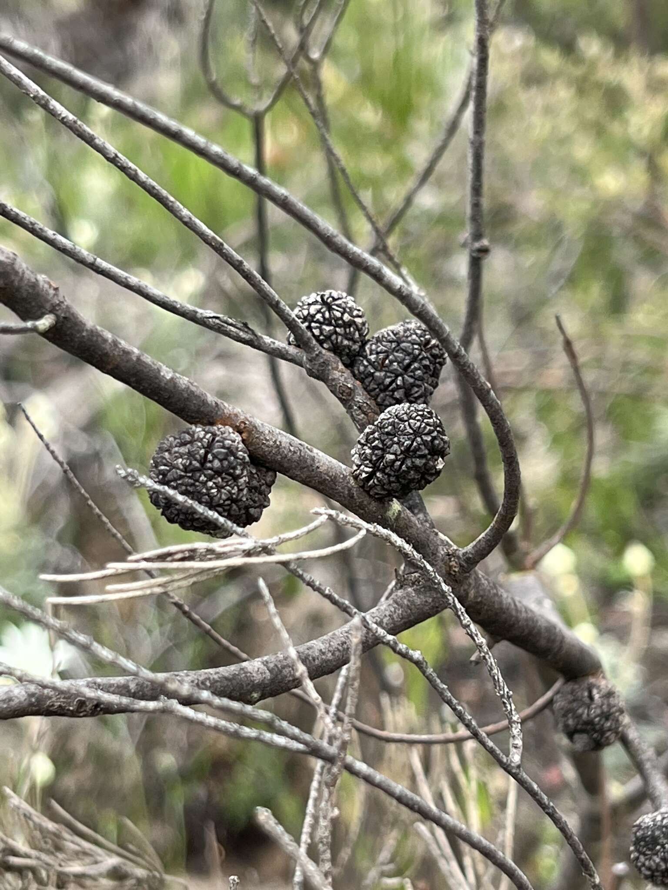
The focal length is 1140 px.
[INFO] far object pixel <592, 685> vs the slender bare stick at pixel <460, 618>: Pixel <592, 685>.
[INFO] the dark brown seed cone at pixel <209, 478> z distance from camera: 196 millimetres.
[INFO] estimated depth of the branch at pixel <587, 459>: 301 millimetres.
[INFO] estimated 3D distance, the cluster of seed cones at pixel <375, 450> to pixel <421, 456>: 8 millimetres.
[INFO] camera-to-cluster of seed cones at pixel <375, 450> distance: 203 millimetres.
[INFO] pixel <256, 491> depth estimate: 207 millimetres.
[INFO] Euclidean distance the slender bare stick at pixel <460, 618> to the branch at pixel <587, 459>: 128 millimetres.
